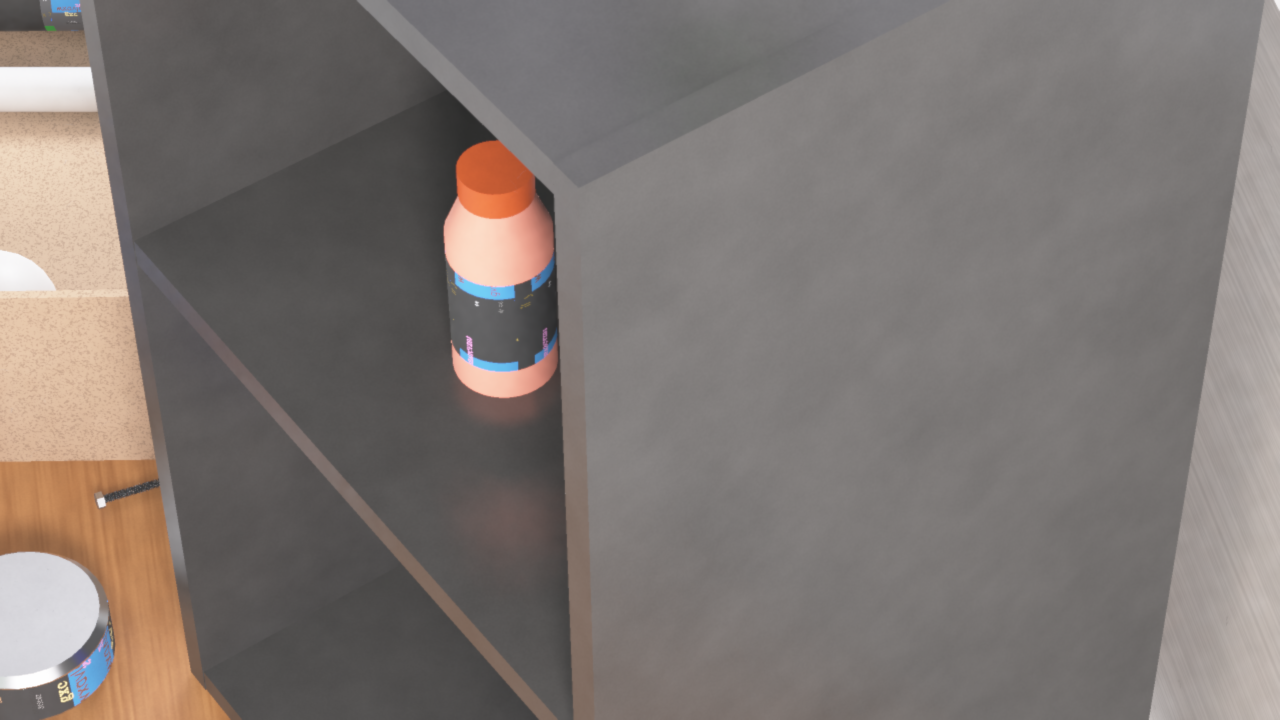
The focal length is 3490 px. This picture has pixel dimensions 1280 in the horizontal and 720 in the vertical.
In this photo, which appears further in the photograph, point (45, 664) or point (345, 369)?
point (45, 664)

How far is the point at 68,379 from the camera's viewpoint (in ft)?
5.727

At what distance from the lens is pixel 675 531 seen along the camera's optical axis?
1.214 meters

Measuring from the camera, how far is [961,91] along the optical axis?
115.6 centimetres

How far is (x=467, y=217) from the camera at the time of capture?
4.408ft

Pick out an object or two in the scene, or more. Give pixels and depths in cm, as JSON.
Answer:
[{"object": "bottle", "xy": [500, 275], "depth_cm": 135.1}]

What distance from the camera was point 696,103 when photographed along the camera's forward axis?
1.089 m

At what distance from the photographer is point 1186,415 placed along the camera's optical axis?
1.390m

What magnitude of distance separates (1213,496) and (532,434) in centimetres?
34.1

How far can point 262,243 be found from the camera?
146.3 centimetres

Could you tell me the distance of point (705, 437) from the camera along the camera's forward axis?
1.189 metres

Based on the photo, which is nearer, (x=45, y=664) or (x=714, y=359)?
(x=714, y=359)

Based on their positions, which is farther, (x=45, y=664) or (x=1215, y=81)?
(x=45, y=664)

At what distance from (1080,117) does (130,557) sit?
2.290 ft

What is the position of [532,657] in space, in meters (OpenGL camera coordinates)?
(-0.040, -0.112, -1.311)

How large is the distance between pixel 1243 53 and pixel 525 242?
11.23 inches

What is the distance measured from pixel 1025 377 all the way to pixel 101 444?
64.2cm

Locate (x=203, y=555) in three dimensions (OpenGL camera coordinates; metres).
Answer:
(-0.203, -0.091, -1.623)
